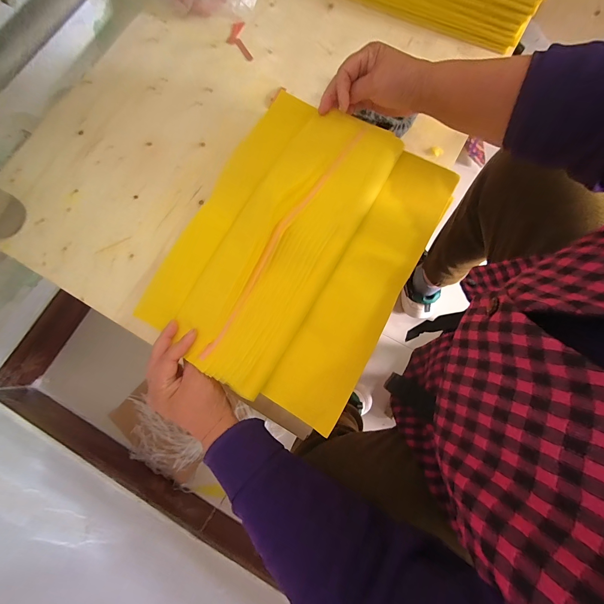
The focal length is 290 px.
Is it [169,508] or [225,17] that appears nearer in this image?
[225,17]

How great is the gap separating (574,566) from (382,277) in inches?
10.23

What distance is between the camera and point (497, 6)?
1.484 feet

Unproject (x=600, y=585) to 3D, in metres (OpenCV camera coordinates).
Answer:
(0.130, 0.124, 0.125)

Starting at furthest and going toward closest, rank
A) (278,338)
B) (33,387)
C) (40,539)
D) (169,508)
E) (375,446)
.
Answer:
(33,387), (169,508), (40,539), (375,446), (278,338)

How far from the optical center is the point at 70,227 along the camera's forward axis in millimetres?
445

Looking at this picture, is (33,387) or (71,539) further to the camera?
(33,387)

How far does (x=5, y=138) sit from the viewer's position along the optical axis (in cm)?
50.3

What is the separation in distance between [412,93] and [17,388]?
42.39 inches

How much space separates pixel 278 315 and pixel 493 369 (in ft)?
0.689

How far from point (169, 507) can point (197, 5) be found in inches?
39.44

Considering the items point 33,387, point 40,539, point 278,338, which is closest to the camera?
point 278,338

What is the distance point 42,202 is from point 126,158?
148 millimetres

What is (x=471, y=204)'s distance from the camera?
0.510 m

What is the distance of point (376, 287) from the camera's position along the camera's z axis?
34.1 cm

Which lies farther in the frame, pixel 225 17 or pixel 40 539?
pixel 225 17

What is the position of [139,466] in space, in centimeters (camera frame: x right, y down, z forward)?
(-40.5, 41.0, 71.5)

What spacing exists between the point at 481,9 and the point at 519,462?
2.146ft

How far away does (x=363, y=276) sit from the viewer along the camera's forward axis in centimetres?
34.2

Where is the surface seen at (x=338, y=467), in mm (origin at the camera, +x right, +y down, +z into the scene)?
(45, 204, 354)

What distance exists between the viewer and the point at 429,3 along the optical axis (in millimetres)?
480

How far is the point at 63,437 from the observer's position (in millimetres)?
681

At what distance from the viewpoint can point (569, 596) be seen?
127 mm
